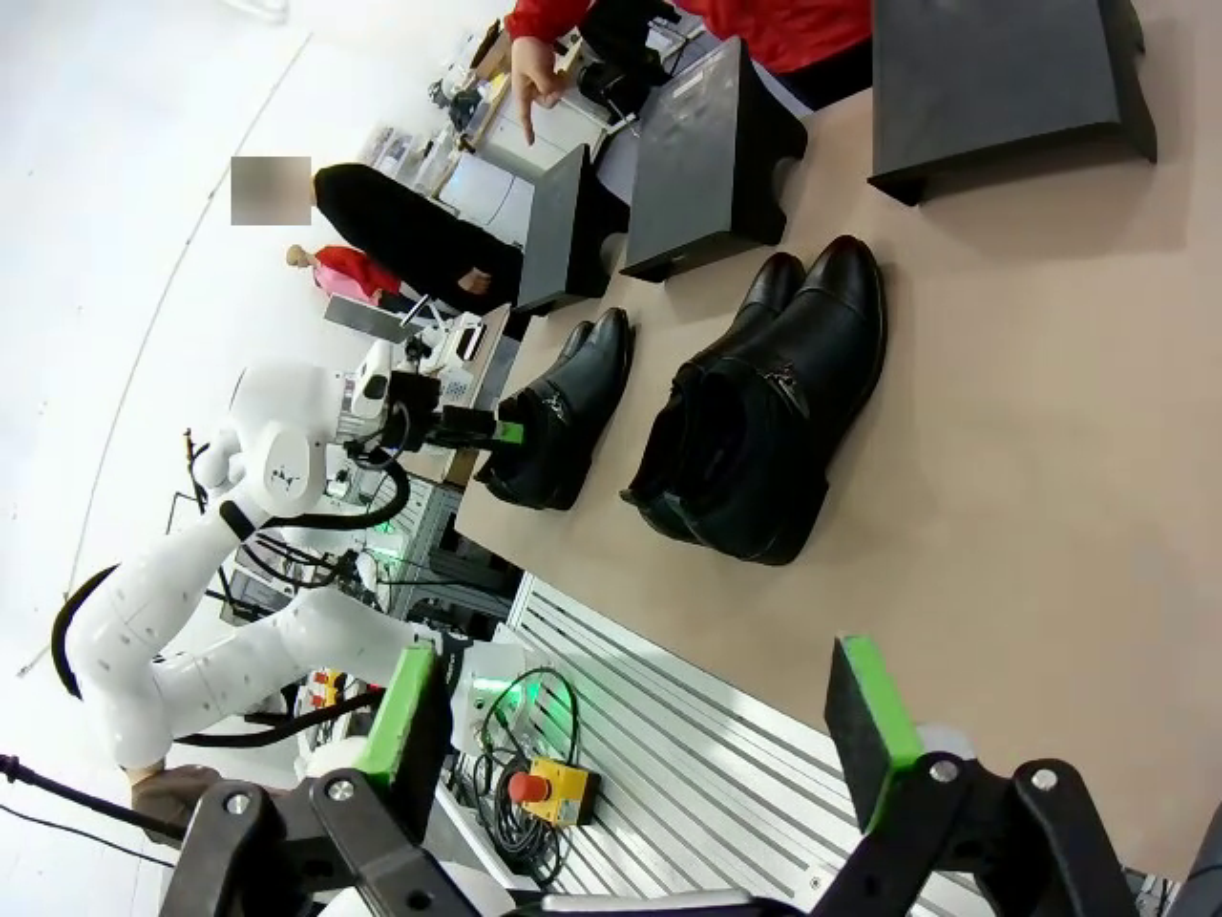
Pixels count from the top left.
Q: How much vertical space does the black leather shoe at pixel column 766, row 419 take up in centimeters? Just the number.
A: 9.8
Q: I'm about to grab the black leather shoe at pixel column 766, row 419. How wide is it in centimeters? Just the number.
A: 10.9
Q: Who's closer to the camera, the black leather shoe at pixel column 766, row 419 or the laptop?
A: black leather shoe
